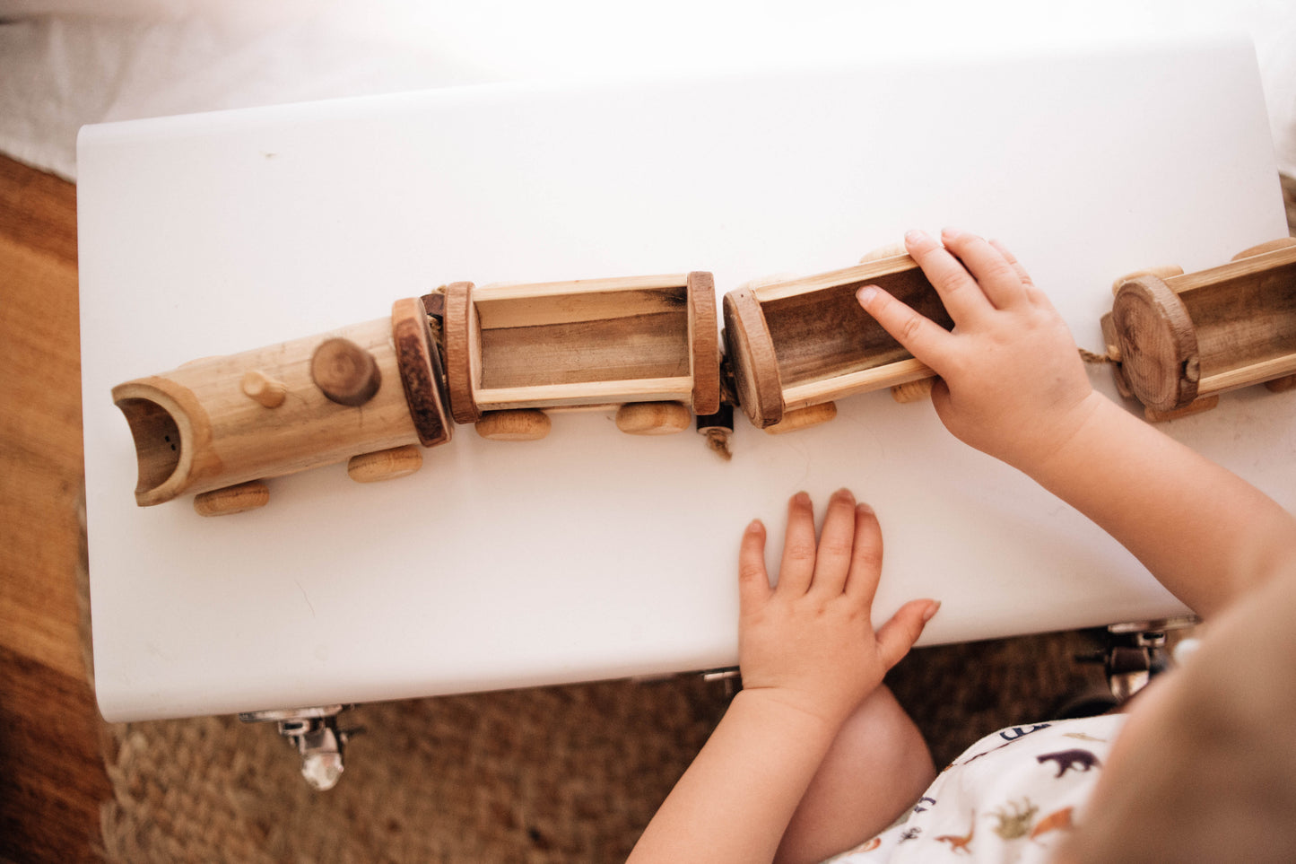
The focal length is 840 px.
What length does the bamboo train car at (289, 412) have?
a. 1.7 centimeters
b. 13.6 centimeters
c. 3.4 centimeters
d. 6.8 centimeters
b.

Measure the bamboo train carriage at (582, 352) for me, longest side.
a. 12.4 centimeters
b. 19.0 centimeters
a.

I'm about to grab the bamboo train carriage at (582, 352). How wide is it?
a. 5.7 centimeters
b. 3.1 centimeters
a.

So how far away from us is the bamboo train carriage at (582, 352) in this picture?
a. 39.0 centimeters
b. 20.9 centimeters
a.

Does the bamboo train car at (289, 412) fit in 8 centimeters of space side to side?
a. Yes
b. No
a.

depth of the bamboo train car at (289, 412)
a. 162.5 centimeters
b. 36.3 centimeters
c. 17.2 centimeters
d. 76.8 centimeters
b.

